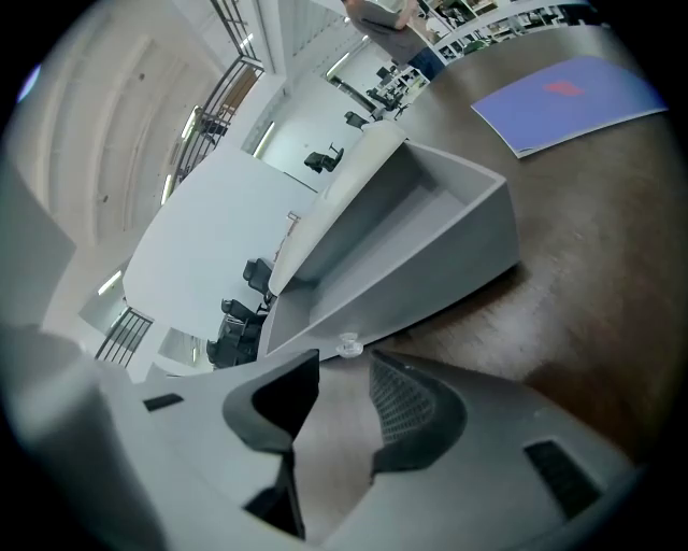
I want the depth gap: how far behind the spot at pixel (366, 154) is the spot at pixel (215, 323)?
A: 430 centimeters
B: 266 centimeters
B
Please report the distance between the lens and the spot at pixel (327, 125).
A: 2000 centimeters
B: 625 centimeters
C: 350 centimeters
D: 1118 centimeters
C
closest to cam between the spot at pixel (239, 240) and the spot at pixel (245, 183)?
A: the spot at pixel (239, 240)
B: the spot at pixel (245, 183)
B
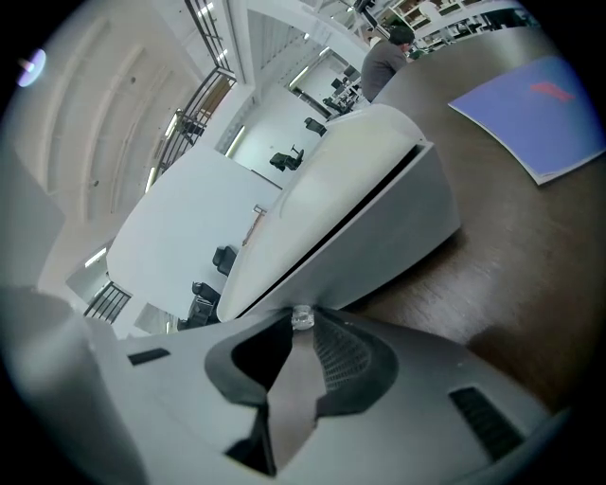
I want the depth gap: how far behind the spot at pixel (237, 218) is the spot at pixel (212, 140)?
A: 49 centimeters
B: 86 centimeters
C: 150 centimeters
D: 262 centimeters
A
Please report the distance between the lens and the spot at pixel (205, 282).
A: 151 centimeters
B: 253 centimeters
B
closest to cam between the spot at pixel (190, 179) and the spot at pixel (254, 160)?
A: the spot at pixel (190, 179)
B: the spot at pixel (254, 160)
A
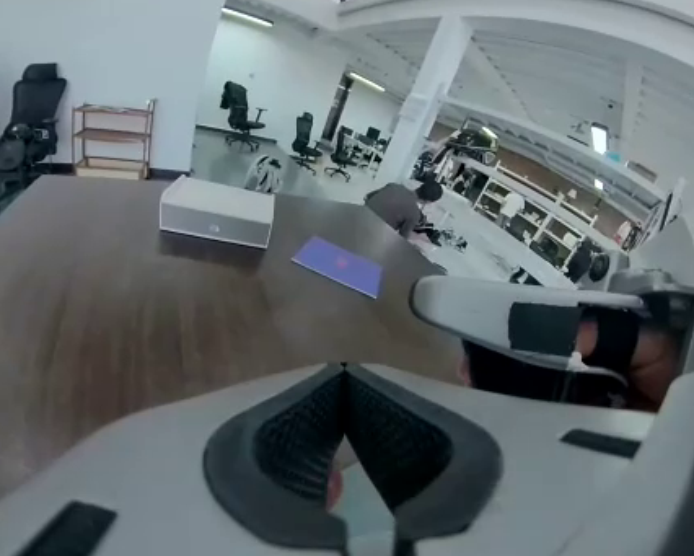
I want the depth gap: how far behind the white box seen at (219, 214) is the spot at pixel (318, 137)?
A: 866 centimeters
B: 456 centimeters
B
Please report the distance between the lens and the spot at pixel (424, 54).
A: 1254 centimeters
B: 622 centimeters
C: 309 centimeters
C
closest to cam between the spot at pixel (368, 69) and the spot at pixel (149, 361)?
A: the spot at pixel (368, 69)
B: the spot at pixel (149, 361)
B
